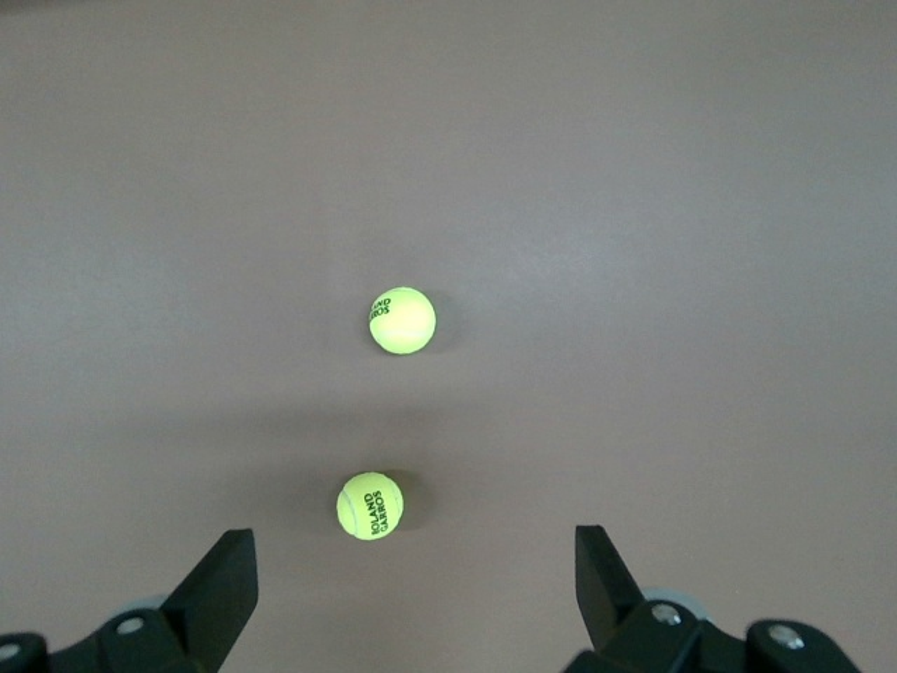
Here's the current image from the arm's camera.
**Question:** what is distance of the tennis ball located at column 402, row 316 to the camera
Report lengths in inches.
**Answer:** 20.9in

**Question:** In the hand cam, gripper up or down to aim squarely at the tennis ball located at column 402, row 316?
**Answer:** Up

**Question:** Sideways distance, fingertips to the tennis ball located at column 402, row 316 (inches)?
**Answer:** 1.3in to the left

